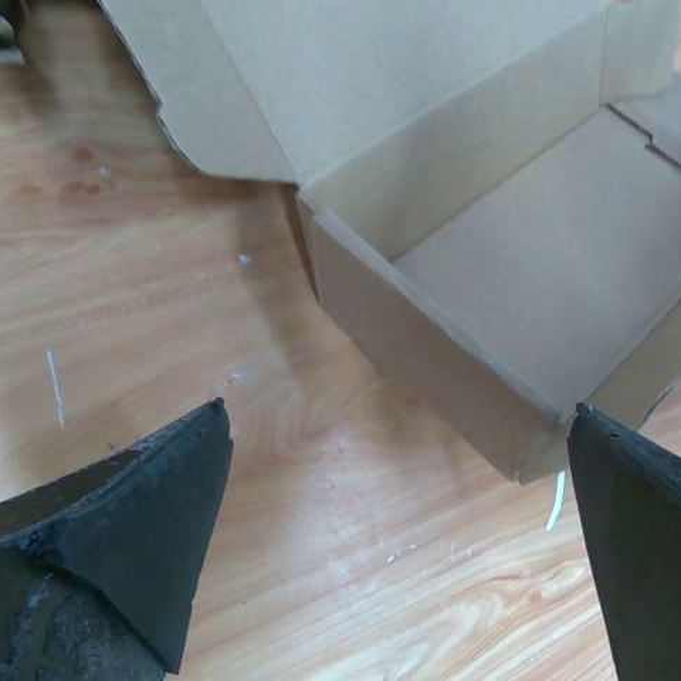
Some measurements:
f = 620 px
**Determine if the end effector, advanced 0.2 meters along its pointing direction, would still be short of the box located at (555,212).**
No

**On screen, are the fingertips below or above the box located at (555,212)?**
Below

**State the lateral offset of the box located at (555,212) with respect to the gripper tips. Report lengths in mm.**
right 65

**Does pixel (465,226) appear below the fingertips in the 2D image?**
No

